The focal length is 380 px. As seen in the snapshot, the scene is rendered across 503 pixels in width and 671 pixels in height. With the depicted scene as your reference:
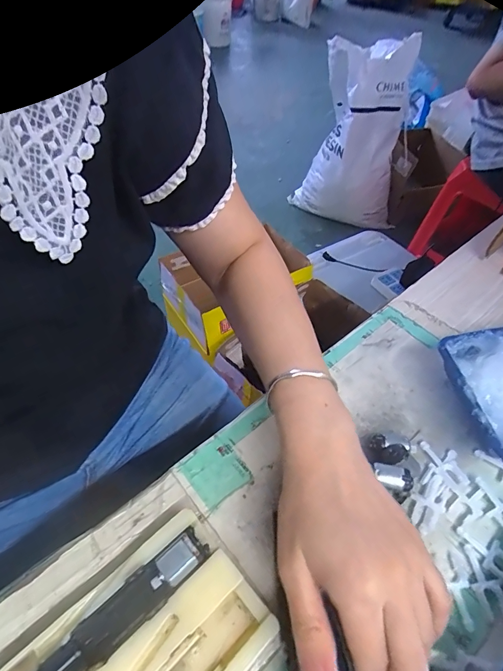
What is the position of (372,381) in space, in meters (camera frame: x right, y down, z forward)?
(0.111, 0.042, 0.344)

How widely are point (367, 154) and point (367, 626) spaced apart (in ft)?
4.853

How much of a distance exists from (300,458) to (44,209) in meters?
0.196

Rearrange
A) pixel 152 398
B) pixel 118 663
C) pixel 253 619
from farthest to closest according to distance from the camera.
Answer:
pixel 152 398 > pixel 253 619 > pixel 118 663

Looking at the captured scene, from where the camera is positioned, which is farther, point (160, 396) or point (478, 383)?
point (160, 396)

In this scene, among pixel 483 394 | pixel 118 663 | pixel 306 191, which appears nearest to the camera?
pixel 118 663

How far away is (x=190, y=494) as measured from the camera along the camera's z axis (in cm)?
27.6

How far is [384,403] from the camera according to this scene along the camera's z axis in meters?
0.333

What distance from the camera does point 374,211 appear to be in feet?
5.080

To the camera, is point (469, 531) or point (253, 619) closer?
point (253, 619)

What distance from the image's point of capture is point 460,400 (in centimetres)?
33.0

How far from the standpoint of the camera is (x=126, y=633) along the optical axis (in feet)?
0.680

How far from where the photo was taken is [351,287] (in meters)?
1.027

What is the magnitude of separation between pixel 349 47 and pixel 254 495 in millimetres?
1484

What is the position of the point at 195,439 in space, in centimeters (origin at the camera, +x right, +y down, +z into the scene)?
(-6.6, 12.2, 44.1)

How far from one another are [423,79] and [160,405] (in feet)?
8.181

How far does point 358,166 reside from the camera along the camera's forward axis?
4.626 feet

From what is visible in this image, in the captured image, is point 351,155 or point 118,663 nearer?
point 118,663

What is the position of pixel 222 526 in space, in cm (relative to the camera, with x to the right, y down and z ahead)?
(-2.1, 13.3, 26.3)

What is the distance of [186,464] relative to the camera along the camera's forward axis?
28.9 cm

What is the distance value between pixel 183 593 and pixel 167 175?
25.1 centimetres

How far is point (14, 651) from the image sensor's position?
0.216 metres

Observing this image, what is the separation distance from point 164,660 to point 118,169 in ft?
0.885
